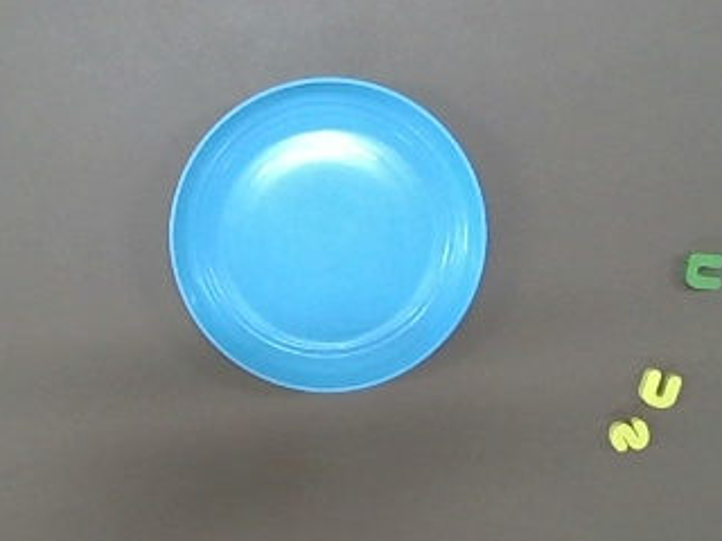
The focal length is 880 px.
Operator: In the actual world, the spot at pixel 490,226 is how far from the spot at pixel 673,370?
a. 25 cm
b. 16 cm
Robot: b. 16 cm
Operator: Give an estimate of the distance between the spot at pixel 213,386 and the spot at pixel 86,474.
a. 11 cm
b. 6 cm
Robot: a. 11 cm
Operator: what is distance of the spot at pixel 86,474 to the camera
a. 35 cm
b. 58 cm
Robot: b. 58 cm
